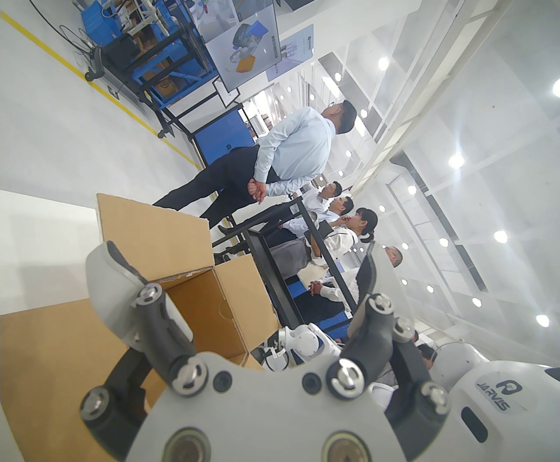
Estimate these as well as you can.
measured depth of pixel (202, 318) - 51cm
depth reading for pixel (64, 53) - 145cm
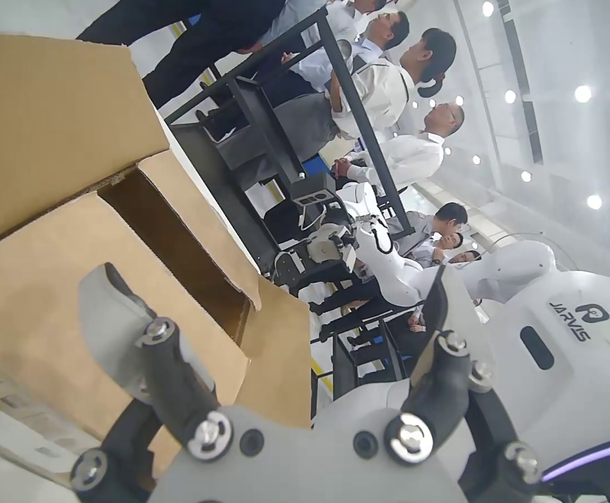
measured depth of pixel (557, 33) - 347cm
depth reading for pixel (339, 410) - 55cm
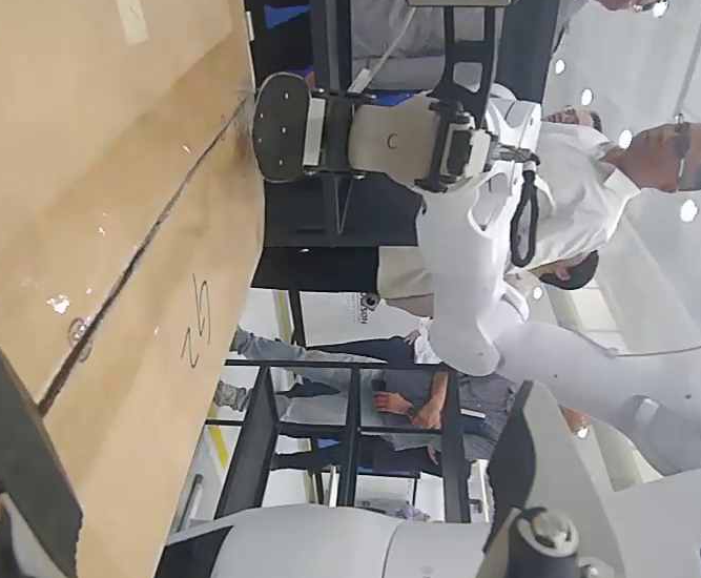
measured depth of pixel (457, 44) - 36cm
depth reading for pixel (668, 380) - 59cm
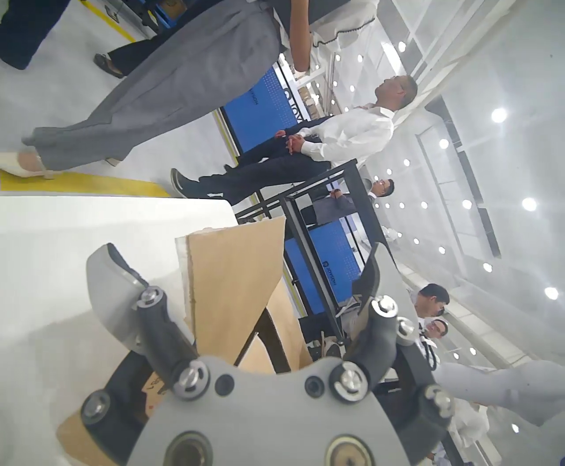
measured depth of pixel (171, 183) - 148cm
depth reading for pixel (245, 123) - 299cm
